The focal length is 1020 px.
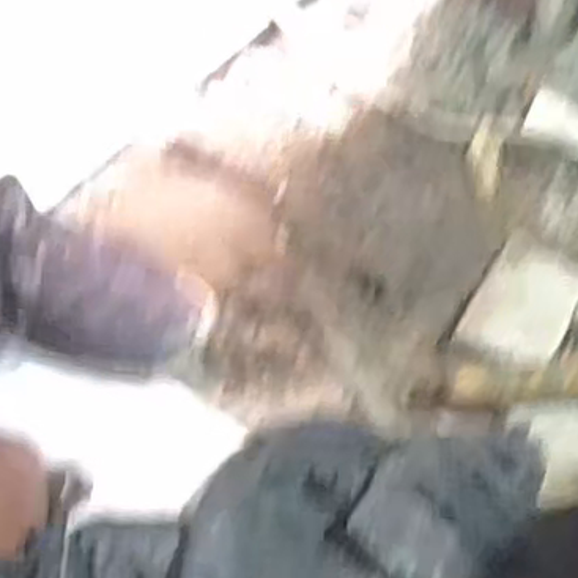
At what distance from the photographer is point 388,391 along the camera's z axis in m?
0.762

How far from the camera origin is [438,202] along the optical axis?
2.831 feet

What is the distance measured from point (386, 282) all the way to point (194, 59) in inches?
11.95

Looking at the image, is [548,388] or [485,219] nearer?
[548,388]

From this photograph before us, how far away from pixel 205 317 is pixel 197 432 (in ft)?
0.273

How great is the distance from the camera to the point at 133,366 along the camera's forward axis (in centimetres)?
73.2

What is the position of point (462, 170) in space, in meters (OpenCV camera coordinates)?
(0.149, -0.102, 0.878)

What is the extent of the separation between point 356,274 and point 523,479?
0.759 ft

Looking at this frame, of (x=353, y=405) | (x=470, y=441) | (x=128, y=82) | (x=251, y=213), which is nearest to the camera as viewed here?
(x=470, y=441)

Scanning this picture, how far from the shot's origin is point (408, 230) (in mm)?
843

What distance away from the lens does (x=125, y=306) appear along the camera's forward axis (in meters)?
0.736

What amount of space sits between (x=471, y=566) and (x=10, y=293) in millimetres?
370

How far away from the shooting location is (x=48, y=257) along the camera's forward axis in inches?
28.87

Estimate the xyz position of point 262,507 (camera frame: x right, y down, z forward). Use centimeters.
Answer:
(-1.8, 14.3, 66.0)

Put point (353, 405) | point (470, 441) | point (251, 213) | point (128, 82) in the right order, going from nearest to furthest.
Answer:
point (470, 441) → point (353, 405) → point (251, 213) → point (128, 82)

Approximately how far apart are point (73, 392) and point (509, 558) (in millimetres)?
322

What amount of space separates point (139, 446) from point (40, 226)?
177 mm

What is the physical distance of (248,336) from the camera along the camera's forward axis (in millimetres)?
785

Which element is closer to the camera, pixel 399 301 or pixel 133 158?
pixel 399 301

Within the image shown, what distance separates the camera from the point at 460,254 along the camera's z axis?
0.841m

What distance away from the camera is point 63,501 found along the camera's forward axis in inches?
25.05

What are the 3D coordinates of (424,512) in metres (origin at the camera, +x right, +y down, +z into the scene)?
(0.086, 0.142, 0.635)

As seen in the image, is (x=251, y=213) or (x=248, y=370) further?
(x=251, y=213)
